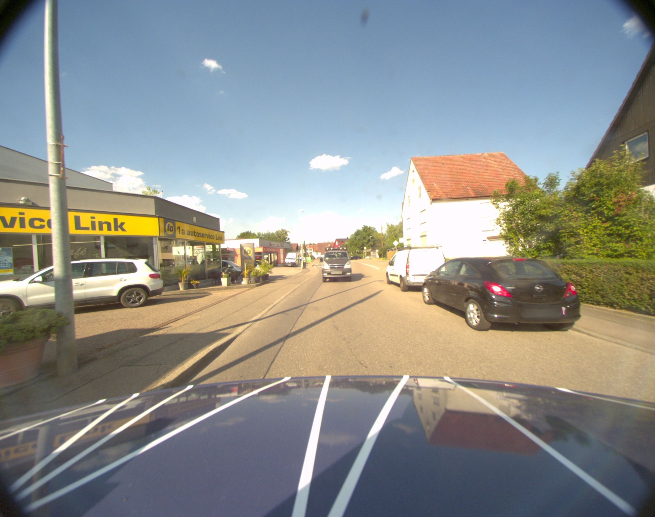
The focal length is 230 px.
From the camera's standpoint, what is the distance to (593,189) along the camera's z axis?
5.99 metres

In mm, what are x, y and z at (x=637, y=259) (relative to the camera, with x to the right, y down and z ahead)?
(7120, -29, 5303)

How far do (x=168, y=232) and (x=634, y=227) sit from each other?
15110 mm

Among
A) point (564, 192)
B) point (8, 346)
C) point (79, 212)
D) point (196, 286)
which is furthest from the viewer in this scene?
point (196, 286)

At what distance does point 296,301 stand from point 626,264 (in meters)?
9.04

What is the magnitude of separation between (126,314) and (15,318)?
2.17m

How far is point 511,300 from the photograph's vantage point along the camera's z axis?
12.9 feet

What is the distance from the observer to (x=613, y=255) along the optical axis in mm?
5934

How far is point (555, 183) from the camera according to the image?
795 cm

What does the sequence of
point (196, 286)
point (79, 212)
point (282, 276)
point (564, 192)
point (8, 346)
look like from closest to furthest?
point (8, 346), point (564, 192), point (79, 212), point (196, 286), point (282, 276)

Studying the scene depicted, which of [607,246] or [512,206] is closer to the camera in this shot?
[607,246]

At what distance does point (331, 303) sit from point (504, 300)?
500 cm

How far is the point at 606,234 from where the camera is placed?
5.96m

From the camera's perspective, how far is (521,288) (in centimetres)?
401

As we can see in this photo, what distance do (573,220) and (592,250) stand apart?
3.10 feet

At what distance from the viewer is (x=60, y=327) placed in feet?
9.19

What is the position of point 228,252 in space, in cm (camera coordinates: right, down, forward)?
(-1624, -139, 3706)

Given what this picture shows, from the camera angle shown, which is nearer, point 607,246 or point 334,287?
point 607,246

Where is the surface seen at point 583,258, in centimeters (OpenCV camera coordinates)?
(701, -6, 634)

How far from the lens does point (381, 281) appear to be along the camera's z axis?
14.4 meters

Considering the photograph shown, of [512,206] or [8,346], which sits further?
[512,206]

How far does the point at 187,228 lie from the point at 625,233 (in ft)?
51.1

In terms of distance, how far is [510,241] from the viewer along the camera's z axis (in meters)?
9.00
